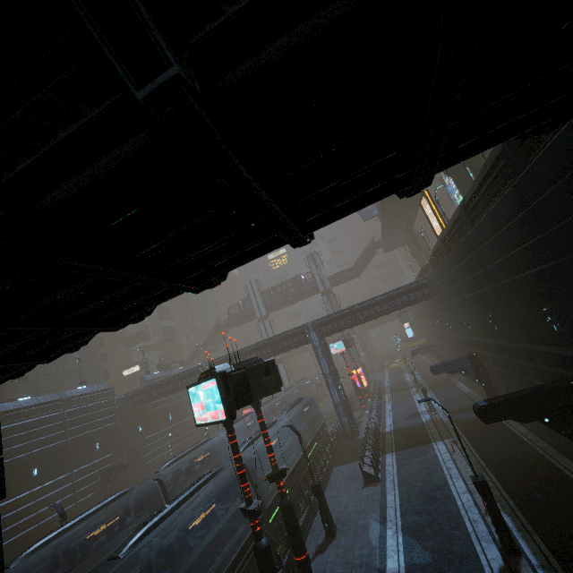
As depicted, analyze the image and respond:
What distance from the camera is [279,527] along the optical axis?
15.2 m

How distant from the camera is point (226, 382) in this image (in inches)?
357

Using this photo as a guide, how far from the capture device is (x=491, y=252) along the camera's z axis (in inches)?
508

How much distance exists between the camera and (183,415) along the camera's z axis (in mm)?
45531

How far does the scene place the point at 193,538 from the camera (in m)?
12.8

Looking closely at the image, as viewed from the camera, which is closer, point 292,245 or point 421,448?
point 292,245

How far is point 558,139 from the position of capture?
23.1 ft

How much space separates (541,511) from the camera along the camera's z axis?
460 inches

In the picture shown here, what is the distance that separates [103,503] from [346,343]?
27.8 m

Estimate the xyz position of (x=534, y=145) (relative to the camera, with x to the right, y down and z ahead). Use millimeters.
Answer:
(7507, -4276, 8688)

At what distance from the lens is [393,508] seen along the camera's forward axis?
49.9 ft

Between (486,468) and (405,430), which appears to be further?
(405,430)

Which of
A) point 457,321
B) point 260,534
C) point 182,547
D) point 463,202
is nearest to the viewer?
point 260,534

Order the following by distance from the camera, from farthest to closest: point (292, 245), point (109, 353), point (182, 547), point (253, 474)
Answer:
point (109, 353)
point (253, 474)
point (182, 547)
point (292, 245)

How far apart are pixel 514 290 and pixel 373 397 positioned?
30768 millimetres

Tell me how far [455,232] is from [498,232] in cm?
596

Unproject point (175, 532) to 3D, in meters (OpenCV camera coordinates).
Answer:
(-6.89, 15.19, 17.70)

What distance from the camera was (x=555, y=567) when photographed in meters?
9.33

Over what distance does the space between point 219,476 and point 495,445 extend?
16835 millimetres

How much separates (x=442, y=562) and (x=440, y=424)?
14.7 metres

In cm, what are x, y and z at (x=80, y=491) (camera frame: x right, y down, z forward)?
(-2080, 2071, 2888)

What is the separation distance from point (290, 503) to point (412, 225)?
46.9 metres
